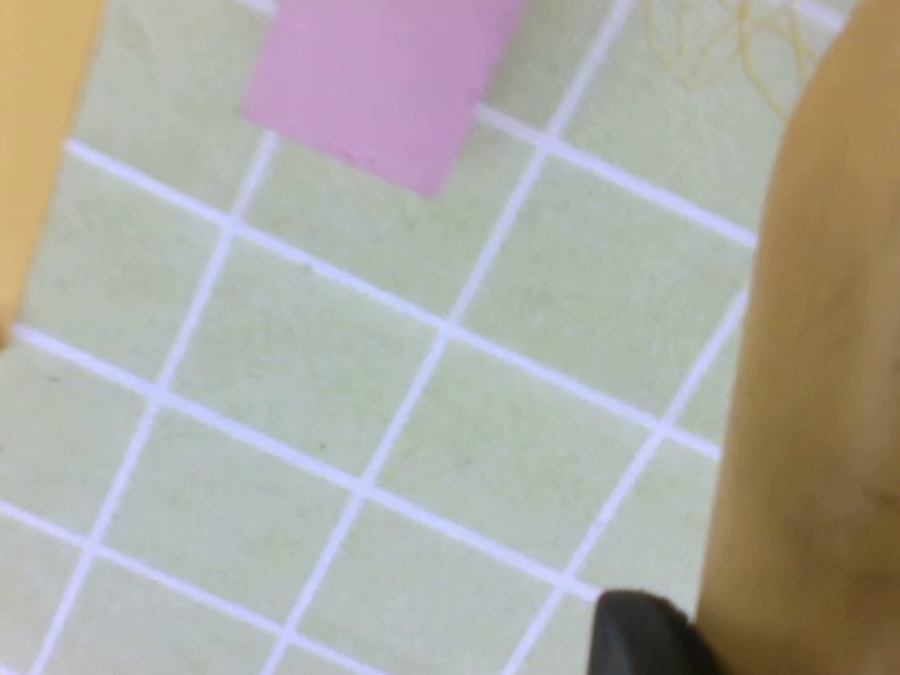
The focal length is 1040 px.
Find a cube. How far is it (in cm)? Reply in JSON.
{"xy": [384, 47], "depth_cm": 16.1}
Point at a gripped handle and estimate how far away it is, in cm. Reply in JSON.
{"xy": [813, 445], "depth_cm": 8.7}
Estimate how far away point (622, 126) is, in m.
0.197
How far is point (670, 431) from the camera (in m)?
0.216
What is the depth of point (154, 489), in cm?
22.9
